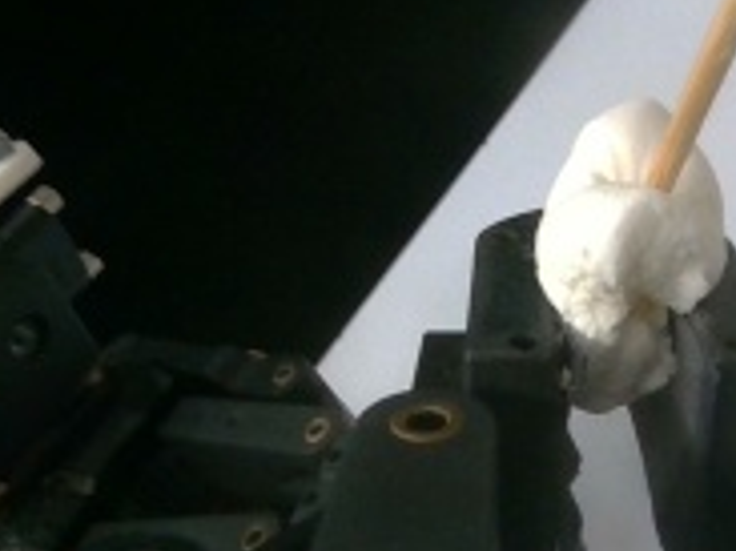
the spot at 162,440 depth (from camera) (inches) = 8
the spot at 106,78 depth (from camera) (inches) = 36
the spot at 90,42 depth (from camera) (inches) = 36
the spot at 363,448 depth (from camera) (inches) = 3
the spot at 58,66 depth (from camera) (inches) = 36
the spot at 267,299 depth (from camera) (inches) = 40
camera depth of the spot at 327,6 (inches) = 36
